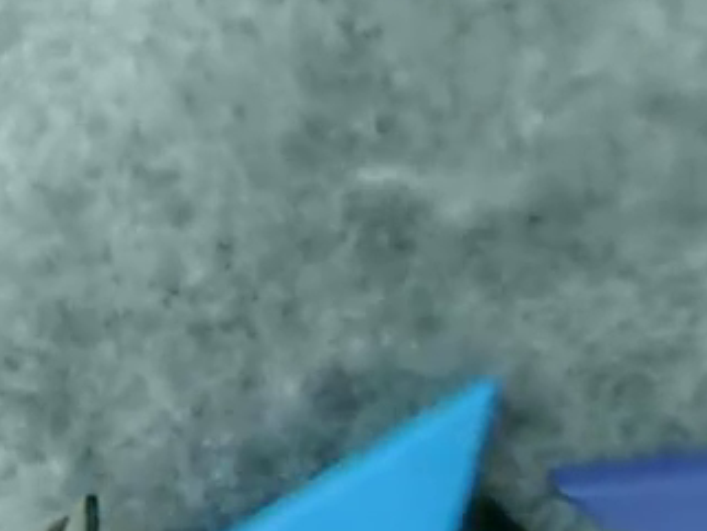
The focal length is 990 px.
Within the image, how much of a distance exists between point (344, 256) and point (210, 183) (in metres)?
0.02

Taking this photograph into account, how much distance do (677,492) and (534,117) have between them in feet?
0.14

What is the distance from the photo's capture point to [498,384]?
11.5 centimetres

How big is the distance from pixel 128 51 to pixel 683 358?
6.9 cm

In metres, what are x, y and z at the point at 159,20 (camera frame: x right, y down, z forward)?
(-0.021, -0.026, 0.108)

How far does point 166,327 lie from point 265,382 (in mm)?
13

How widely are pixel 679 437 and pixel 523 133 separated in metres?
0.04

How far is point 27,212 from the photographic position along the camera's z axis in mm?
110

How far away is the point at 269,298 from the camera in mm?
112

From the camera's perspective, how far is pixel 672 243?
0.11 meters

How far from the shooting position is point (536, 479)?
117mm

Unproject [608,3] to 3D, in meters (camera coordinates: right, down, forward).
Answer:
(0.025, -0.026, 0.109)

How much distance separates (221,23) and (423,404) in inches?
1.87

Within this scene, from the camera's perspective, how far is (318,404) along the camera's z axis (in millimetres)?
115

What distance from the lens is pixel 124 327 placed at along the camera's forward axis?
0.11m

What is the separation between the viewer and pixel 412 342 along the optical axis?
114 mm

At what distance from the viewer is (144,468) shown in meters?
0.12

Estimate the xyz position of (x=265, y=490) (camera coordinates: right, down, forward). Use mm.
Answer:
(-10, 27, 116)
